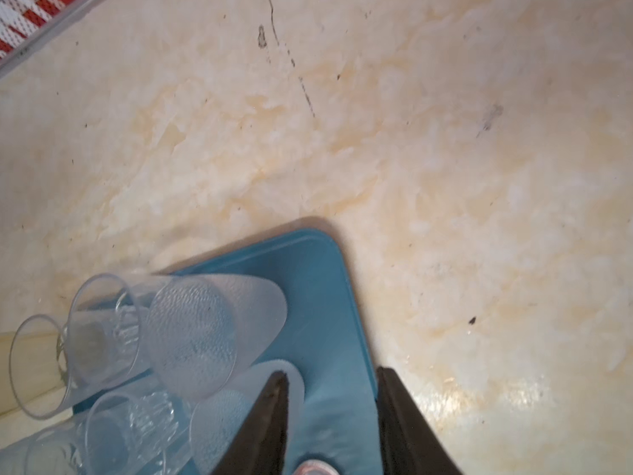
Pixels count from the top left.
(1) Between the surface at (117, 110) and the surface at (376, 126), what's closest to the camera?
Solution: surface at (376, 126)
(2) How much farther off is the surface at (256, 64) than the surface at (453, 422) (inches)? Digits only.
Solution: 2.6
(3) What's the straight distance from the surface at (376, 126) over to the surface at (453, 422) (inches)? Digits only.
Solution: 9.8
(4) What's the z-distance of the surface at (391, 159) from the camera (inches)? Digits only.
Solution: 10.1
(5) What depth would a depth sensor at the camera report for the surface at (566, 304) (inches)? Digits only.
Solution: 8.4
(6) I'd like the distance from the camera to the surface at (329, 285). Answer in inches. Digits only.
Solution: 10.6
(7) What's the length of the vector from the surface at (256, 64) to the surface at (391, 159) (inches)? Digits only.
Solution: 6.8
